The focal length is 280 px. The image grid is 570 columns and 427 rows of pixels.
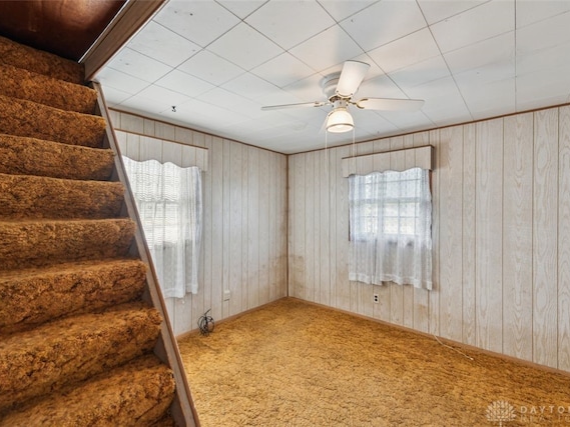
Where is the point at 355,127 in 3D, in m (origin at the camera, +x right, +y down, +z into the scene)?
(0.81, -1.00, 3.26)

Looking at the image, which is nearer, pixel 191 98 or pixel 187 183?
pixel 191 98

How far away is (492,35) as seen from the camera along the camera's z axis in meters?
1.57

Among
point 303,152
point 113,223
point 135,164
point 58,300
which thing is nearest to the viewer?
point 58,300

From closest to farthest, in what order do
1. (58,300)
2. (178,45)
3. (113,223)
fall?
(58,300), (113,223), (178,45)

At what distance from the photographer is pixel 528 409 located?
2.16m

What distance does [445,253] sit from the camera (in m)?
3.23

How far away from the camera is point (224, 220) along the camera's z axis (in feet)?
12.1

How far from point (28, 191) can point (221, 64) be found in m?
1.32

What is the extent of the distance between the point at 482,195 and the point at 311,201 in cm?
217

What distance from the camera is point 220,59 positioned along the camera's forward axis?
178cm

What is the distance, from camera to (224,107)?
8.54 ft

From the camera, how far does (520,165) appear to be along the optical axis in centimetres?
280

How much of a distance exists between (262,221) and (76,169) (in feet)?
9.71

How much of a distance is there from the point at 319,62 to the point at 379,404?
99.8 inches

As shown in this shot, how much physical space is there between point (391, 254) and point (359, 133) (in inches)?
61.7

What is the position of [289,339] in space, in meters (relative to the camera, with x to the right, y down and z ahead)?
(0.04, 1.45, 3.21)

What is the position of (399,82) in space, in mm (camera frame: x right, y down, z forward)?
(849, -981, 2107)

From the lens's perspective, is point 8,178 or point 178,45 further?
point 178,45

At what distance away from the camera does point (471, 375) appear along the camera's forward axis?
2.57m

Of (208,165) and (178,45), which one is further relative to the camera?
(208,165)

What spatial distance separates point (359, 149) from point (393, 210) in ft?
3.27

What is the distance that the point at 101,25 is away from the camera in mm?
1523
